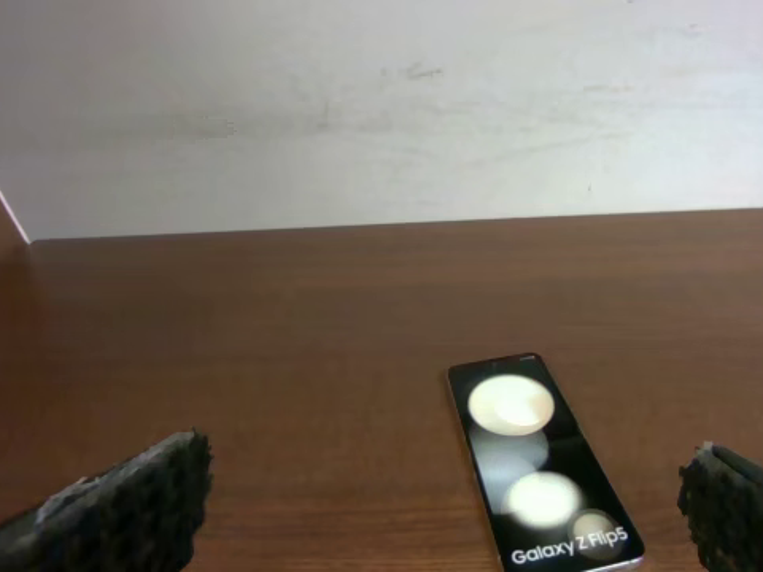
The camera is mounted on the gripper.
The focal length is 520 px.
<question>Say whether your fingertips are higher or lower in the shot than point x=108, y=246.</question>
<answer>Lower.</answer>
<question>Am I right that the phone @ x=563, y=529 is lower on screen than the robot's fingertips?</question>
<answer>Yes.</answer>
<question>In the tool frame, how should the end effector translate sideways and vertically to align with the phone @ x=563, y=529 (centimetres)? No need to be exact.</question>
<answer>Right 5 centimetres, down 15 centimetres.</answer>
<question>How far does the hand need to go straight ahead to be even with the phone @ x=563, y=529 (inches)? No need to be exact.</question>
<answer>4 inches.</answer>
